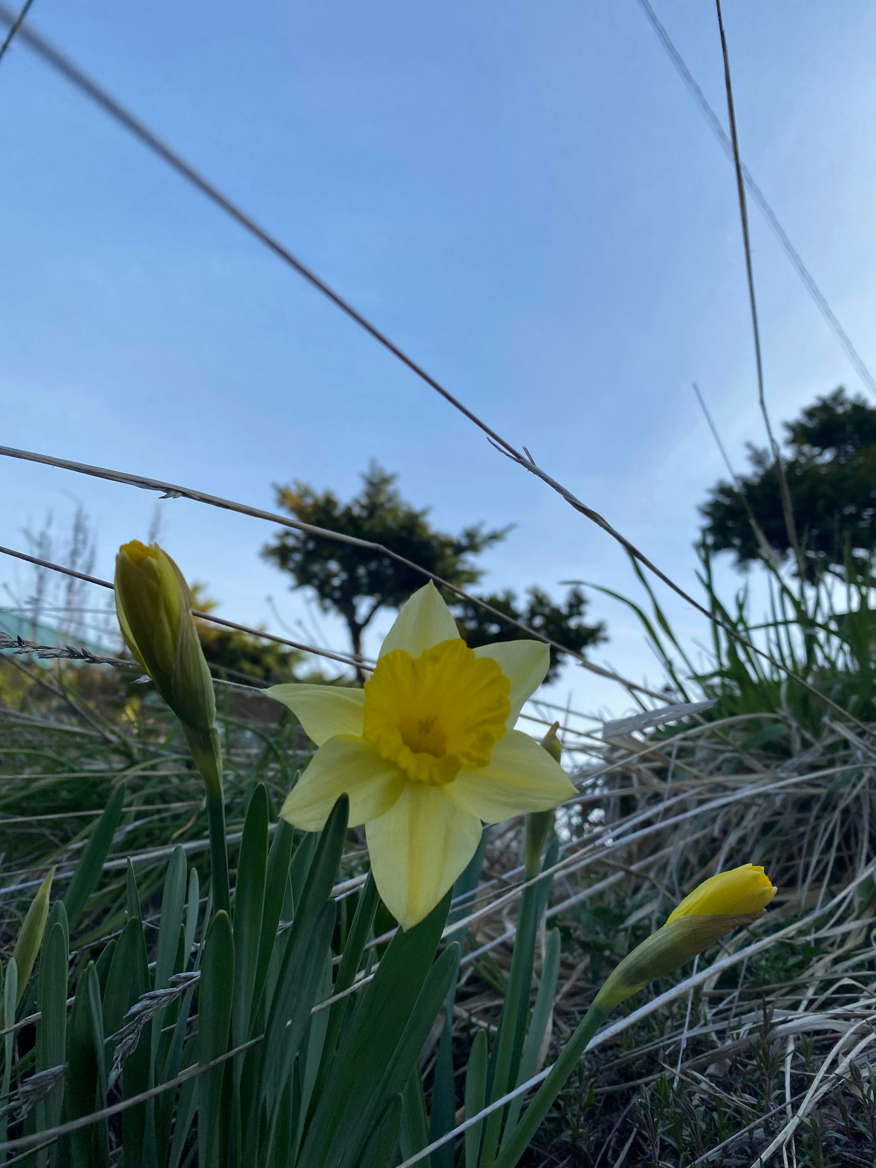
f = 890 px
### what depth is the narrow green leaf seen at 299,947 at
210 mm

